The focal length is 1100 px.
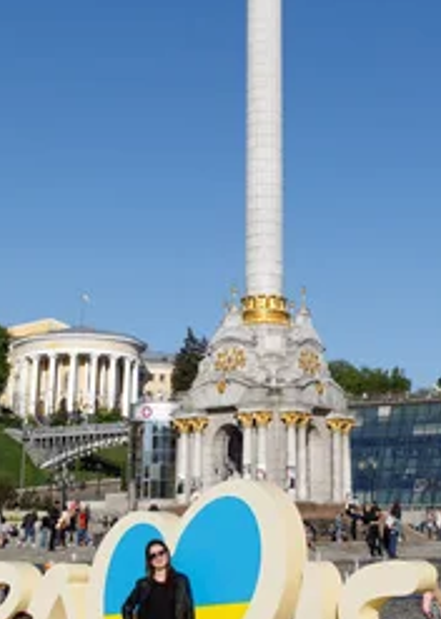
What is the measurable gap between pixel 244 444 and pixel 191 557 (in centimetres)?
4266

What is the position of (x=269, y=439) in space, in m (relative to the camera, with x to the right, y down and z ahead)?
(2.50, 6.38, 56.22)

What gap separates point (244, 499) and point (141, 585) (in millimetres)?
1558

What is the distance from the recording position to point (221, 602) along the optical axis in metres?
13.9

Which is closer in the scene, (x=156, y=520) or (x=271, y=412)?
(x=156, y=520)

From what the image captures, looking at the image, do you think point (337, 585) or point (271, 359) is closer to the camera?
point (337, 585)

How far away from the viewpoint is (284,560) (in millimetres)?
13141

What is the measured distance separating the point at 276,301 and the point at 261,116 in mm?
10588

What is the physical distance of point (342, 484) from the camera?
5900 cm

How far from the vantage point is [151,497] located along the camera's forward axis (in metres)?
66.9

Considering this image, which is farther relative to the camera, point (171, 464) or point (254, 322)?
point (171, 464)

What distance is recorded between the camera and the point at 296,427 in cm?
5657

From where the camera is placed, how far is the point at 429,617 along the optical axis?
15.4m

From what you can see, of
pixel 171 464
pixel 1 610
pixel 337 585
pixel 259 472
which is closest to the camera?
pixel 337 585

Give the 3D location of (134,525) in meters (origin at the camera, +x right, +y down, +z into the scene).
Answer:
(-1.14, 2.88, 15.69)

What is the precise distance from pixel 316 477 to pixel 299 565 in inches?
1769

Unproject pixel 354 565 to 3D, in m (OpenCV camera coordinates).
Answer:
(4.48, 8.33, 37.60)

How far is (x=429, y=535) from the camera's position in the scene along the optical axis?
1970 inches

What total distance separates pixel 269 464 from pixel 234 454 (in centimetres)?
442

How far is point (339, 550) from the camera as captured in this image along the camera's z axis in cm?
4183

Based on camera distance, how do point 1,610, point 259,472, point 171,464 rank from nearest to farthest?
point 1,610
point 259,472
point 171,464

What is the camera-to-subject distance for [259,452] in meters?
56.3

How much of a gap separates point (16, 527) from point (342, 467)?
1676 centimetres
